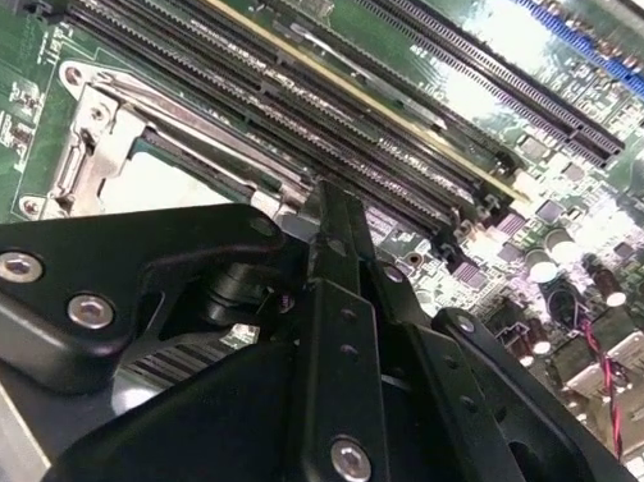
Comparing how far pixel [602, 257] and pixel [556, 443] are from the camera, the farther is pixel [602, 257].
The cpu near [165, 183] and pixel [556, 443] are 13.0 cm apart.
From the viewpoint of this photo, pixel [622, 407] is 17.7 cm away.
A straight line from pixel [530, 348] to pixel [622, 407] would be 3.5 cm long.
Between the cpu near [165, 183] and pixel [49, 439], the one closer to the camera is pixel [49, 439].
